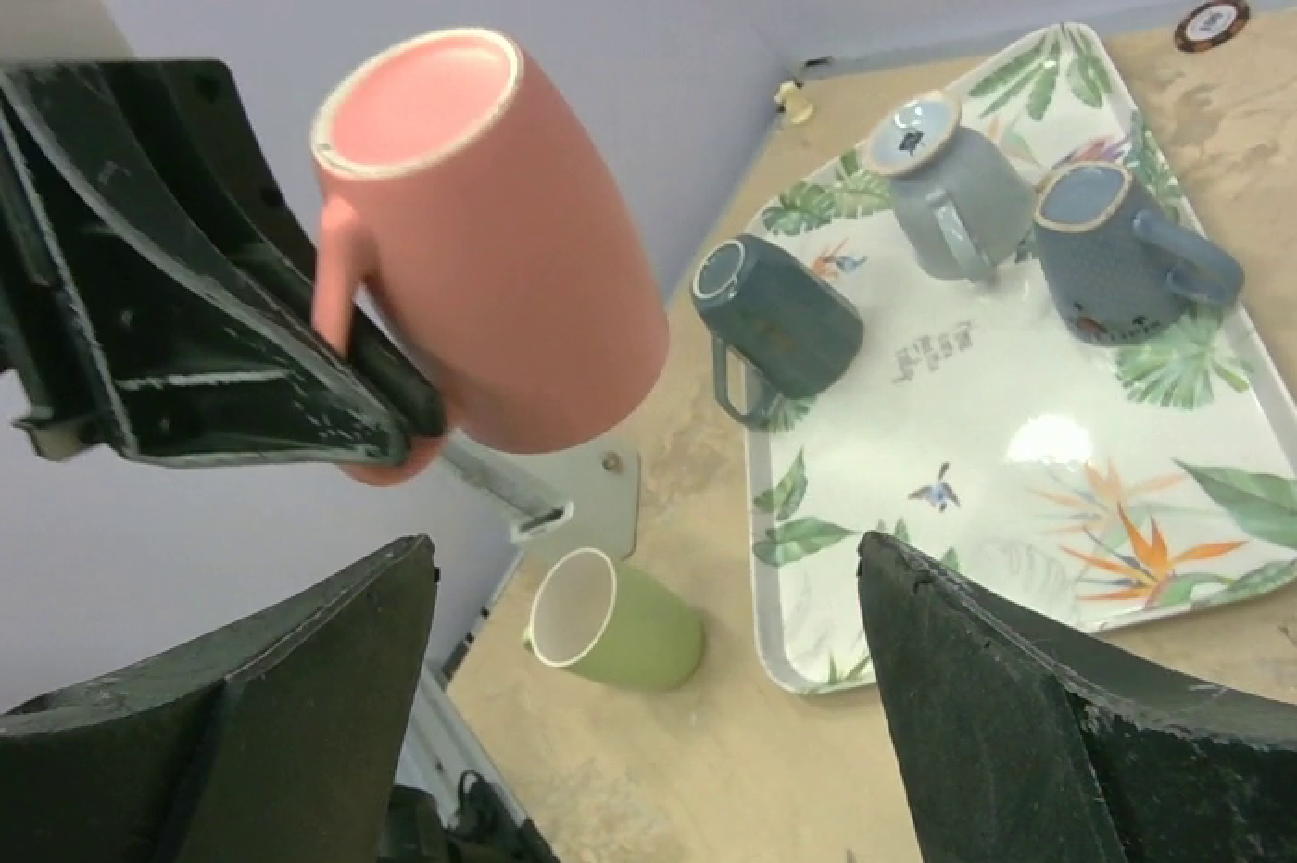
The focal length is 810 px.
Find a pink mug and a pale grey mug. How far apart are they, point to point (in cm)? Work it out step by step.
Pink mug: at (478, 226), depth ≈ 19.2 cm
Pale grey mug: at (964, 199), depth ≈ 49.6 cm
Gap across the image ≈ 25.8 cm
Depth gap = 49.6 - 19.2 = 30.4 cm
Total distance = √(gap across the image² + depth gap²) = √(25.8² + 30.4²) = 39.9 cm
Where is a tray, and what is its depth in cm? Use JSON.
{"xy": [1105, 476], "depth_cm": 42.1}
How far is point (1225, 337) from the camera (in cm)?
41.0
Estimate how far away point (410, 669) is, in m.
0.132
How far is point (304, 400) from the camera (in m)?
0.205
